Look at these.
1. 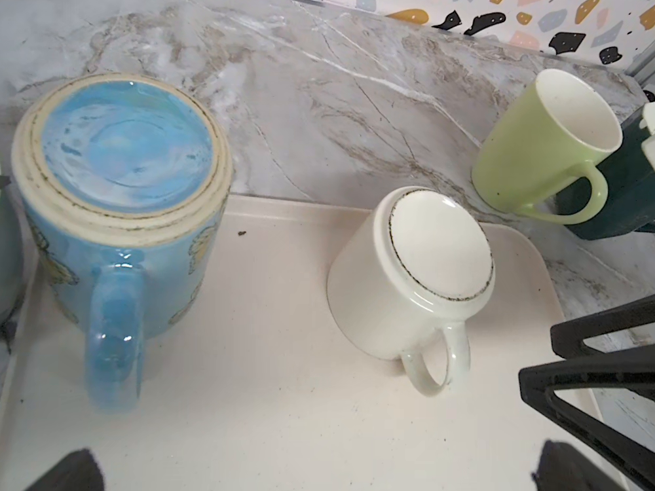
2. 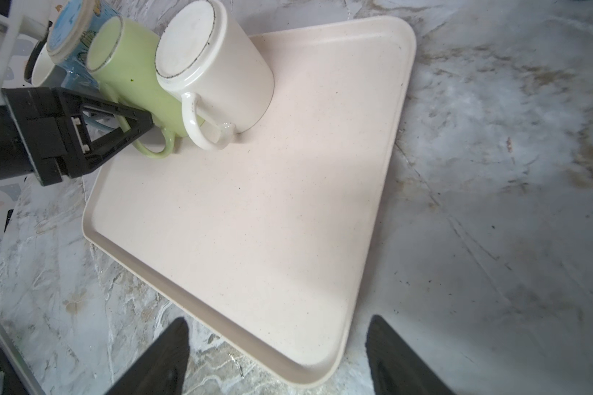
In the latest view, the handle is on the left.
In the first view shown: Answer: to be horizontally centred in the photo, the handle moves right.
